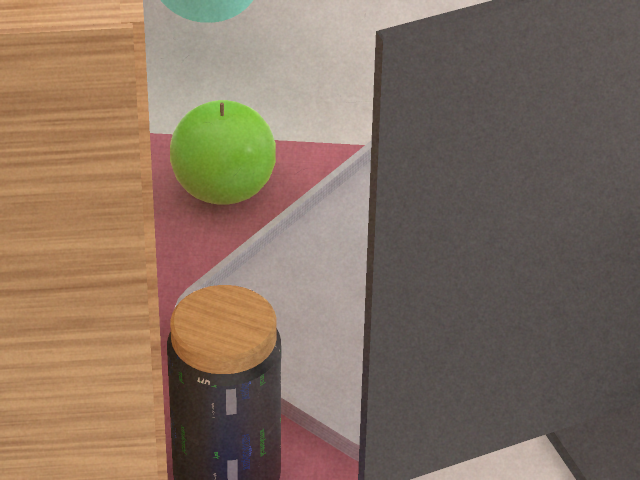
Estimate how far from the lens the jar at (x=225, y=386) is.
4.1 ft from the camera.
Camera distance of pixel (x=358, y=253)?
It's roughly 4.9 ft from the lens.
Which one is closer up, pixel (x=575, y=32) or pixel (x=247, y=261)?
Pixel (x=575, y=32) is nearer the lens.
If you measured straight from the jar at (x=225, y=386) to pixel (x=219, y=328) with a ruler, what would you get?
~0.1 ft
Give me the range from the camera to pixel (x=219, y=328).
Depth: 4.1 ft.
